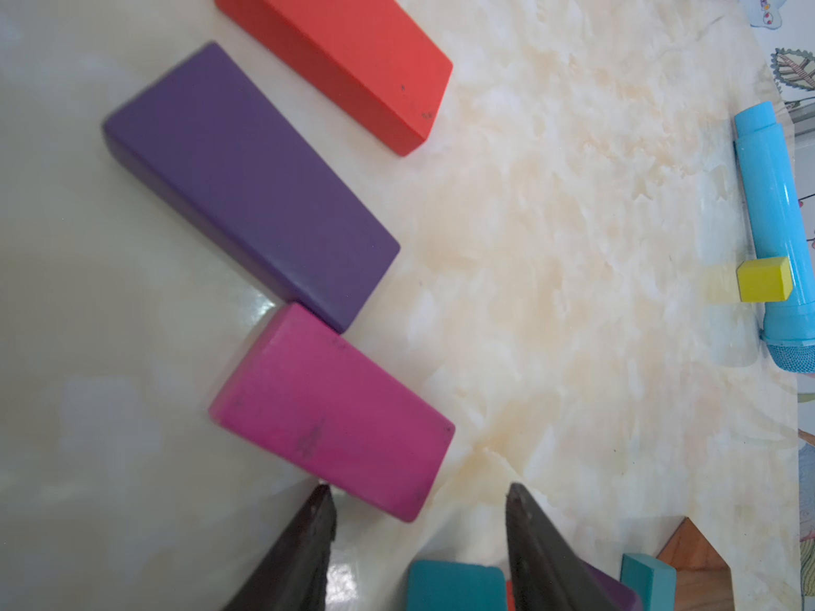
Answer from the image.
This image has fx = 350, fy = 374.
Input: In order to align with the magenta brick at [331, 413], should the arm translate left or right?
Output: left
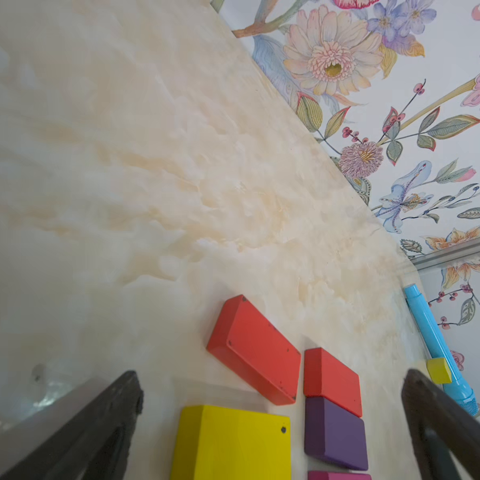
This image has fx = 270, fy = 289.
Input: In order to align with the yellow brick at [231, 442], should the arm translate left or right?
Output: left
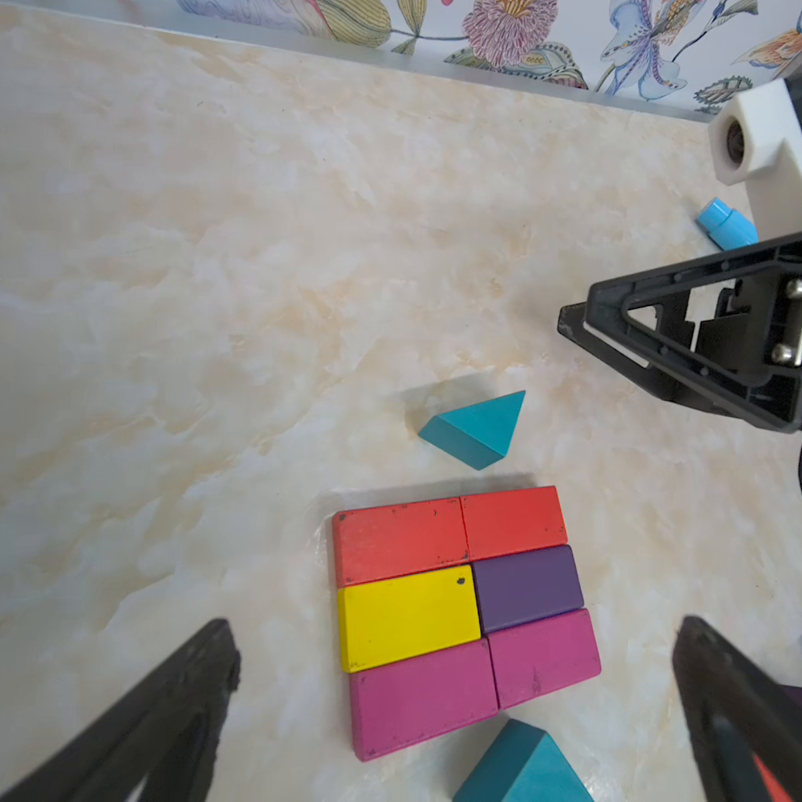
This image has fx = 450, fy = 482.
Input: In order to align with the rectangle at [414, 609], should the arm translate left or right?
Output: left
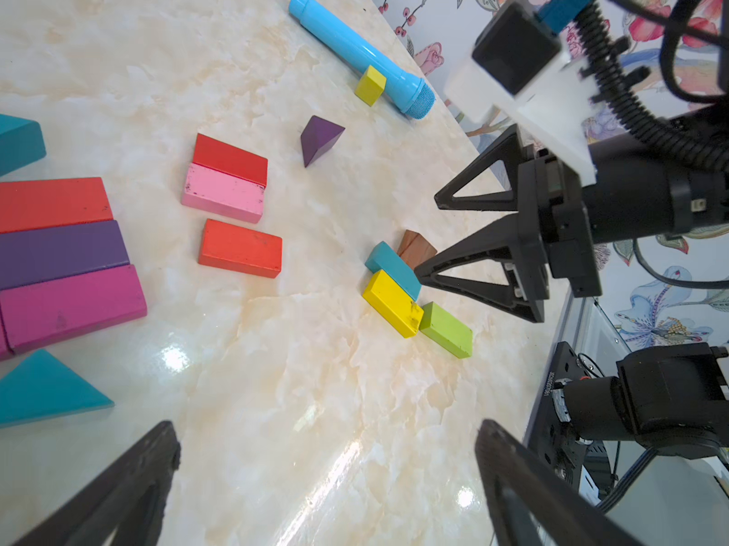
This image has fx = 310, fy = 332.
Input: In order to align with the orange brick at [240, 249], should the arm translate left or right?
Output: left
